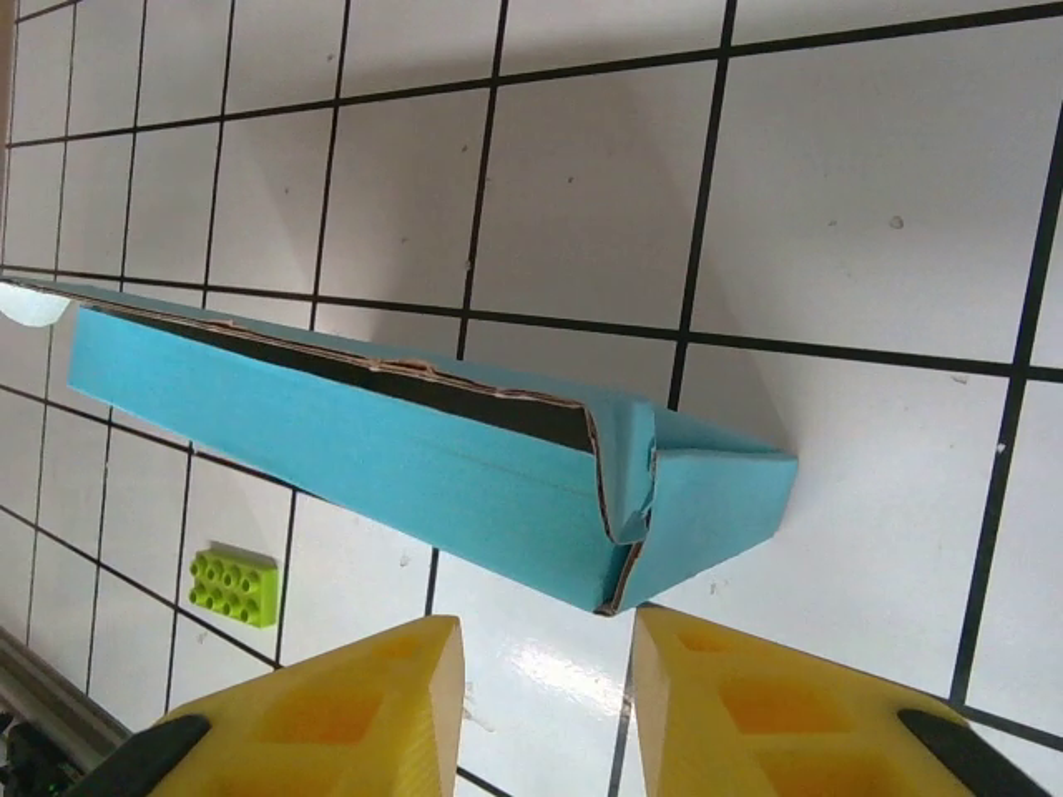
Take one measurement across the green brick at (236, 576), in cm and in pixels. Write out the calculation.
True size ~ 3.3 cm
Edges: (228, 616), (241, 554)
Size in the image = sqrt((241 - 228)**2 + (616 - 554)**2) = 63 px
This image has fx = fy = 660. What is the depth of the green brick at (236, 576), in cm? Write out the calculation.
Distance = focal length * true size / size in the image = 660 * 3.3 / 63 = 34.6 cm
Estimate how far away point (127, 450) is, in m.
0.440
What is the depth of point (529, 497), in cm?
11.7
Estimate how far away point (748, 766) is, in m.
0.055
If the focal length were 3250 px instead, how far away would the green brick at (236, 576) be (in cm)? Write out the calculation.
Distance = focal length * true size / size in the image = 3250 * 3.3 / 63 = 170.2 cm
